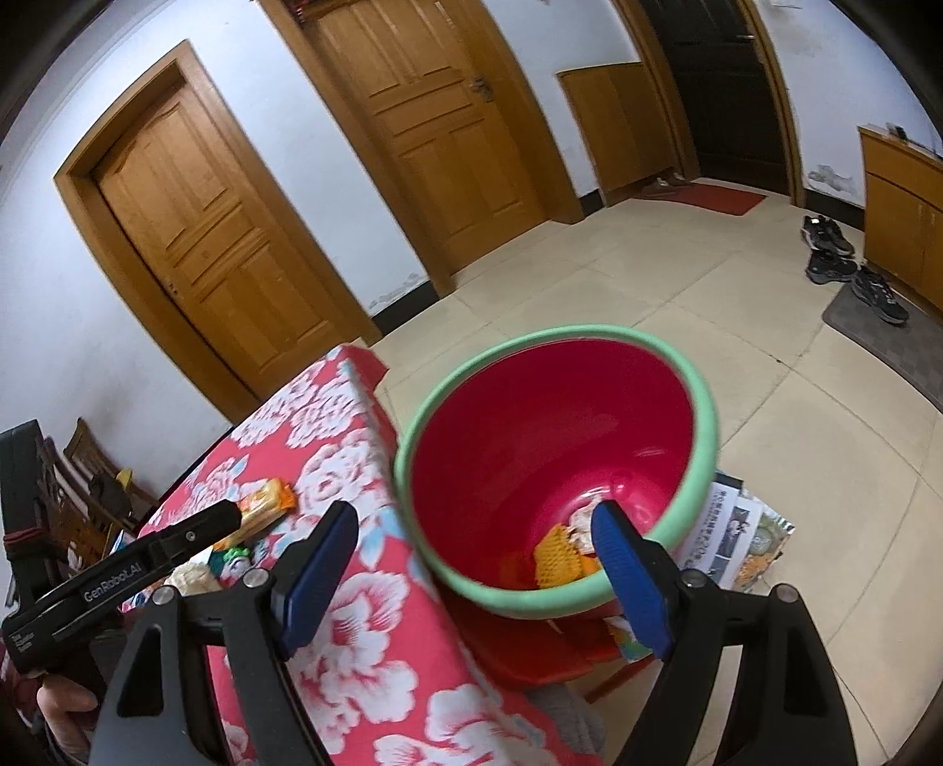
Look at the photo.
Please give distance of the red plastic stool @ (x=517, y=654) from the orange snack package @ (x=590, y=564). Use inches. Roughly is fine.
7 inches
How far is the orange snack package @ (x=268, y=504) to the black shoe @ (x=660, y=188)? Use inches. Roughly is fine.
98 inches
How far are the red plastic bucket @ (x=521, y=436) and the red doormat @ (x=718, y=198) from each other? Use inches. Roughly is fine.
82 inches
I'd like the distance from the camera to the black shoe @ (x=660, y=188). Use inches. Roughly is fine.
68 inches
